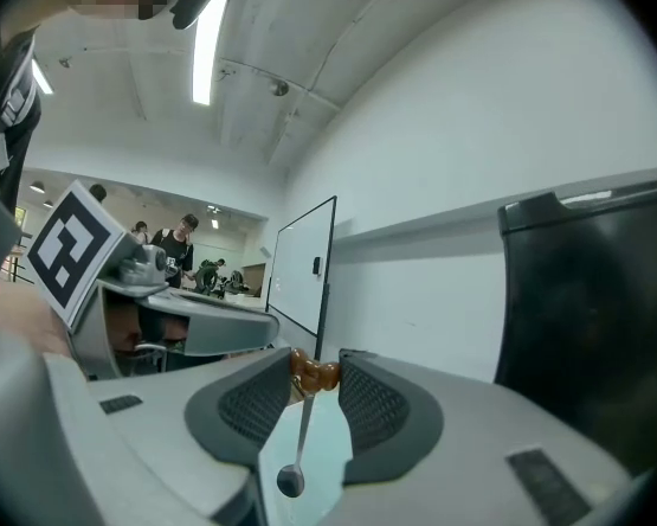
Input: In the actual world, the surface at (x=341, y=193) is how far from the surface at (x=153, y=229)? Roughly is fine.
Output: ~22 feet
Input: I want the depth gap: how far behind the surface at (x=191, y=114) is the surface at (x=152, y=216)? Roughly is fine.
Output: ~8 feet
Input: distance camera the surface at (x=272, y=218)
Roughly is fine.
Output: ~9 feet
